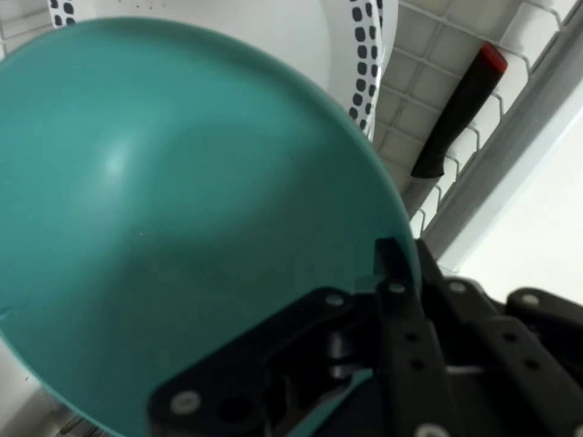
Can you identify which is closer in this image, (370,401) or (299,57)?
(370,401)

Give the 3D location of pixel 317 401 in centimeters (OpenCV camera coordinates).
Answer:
(0.7, 4.7, 11.5)

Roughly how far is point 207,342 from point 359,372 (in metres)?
0.114

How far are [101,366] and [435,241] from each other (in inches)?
10.38

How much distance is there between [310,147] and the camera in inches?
7.07

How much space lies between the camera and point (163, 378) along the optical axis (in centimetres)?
21.3

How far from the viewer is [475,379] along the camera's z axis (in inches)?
3.58

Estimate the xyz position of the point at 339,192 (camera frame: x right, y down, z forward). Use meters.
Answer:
(0.020, -0.011, 0.182)

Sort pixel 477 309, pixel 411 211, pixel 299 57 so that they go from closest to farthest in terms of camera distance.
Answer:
pixel 477 309 → pixel 299 57 → pixel 411 211

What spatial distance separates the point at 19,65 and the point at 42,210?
0.231 feet

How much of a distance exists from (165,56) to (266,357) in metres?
0.115

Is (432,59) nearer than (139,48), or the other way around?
(139,48)

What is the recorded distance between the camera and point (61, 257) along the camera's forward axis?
8.15 inches

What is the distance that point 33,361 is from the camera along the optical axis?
0.195m

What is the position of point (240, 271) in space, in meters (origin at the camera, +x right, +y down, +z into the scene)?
(-0.026, 0.027, 0.226)

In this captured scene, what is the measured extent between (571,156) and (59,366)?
0.393 metres

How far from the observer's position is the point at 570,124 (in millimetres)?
224

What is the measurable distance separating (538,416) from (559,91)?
218 millimetres

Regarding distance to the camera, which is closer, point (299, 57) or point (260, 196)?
point (260, 196)

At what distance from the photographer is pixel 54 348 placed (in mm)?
201

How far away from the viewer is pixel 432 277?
0.134 metres

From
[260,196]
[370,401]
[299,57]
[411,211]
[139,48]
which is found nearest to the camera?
[370,401]

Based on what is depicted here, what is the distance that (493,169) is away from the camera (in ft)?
0.954
